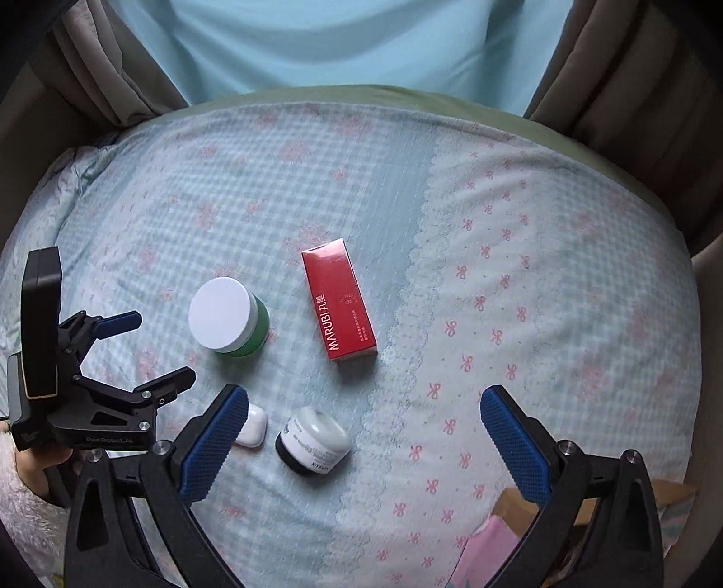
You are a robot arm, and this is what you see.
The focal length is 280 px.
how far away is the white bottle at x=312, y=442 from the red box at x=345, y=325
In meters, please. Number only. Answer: 0.099
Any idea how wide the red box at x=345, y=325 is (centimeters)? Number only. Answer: 4.1
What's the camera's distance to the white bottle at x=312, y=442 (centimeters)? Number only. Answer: 19.6
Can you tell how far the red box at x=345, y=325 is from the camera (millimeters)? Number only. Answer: 229
